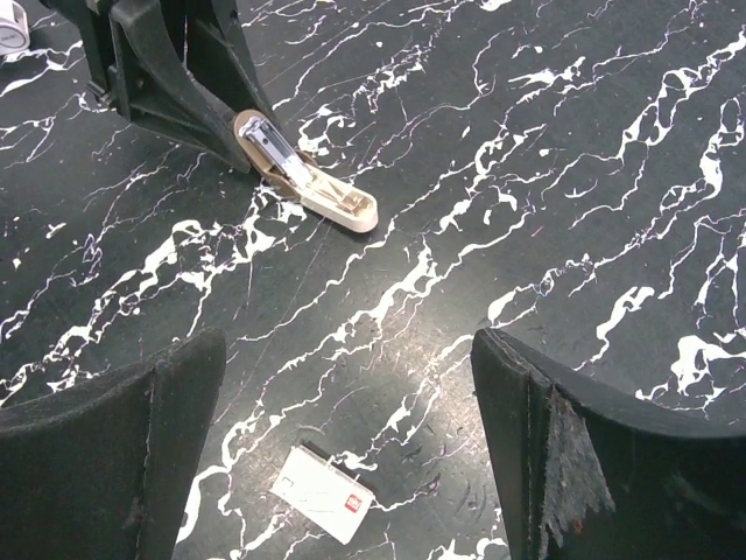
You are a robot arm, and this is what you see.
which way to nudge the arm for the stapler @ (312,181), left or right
Left.
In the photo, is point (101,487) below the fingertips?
Yes.
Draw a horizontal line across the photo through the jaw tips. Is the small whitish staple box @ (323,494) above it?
No.
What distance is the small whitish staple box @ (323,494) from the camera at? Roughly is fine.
About 266 mm.
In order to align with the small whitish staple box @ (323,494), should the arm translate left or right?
Left.
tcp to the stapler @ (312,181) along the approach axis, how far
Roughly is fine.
About 174 mm.
